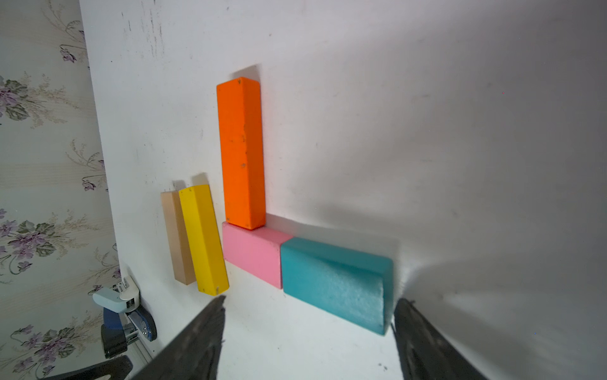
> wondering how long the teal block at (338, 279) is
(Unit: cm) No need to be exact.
6
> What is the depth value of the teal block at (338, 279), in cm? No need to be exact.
10
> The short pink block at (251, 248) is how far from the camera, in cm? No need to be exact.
14
